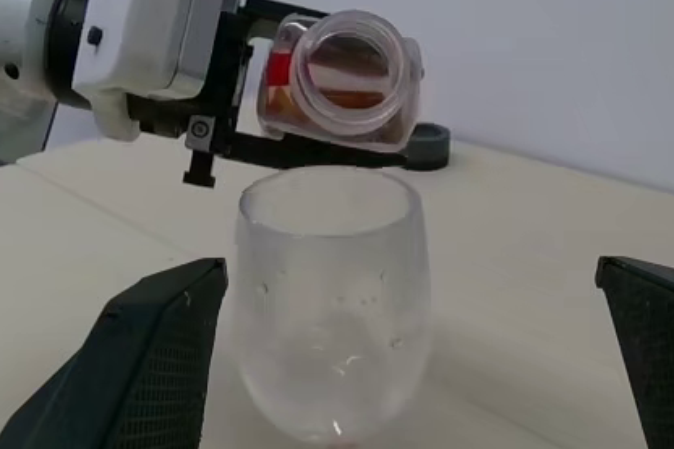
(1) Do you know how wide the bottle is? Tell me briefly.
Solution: Around 49 mm across.
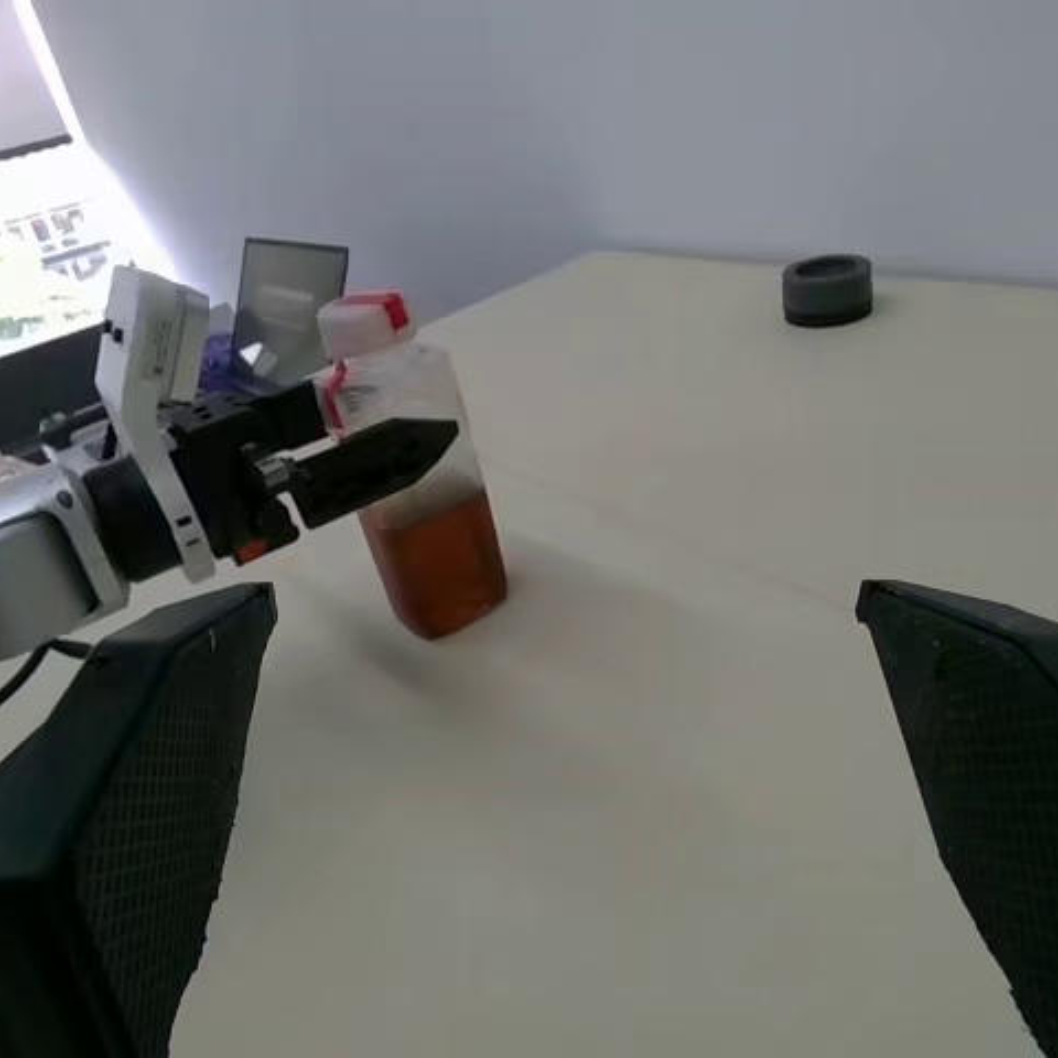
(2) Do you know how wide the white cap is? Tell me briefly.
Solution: Around 38 mm across.
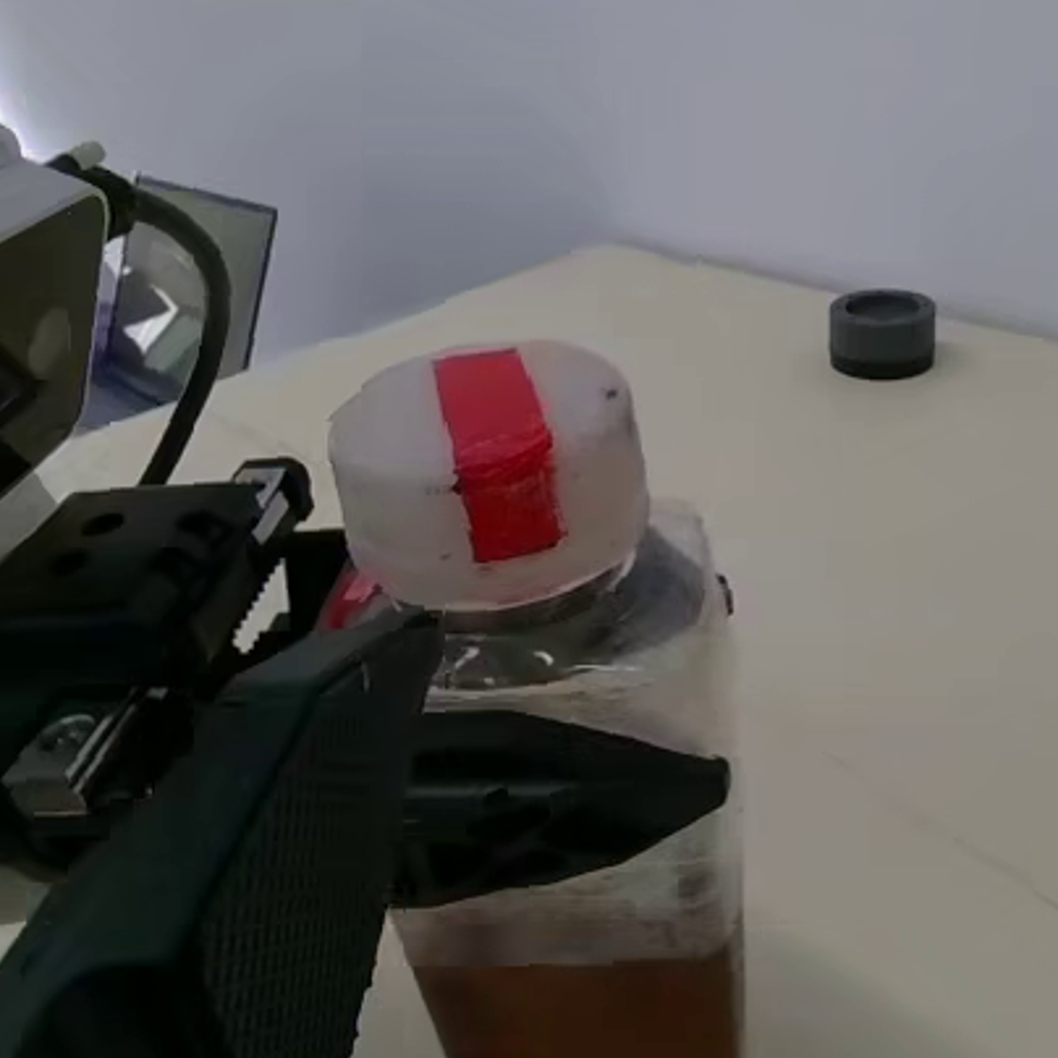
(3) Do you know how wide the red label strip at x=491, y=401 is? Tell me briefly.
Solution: Around 12 mm across.
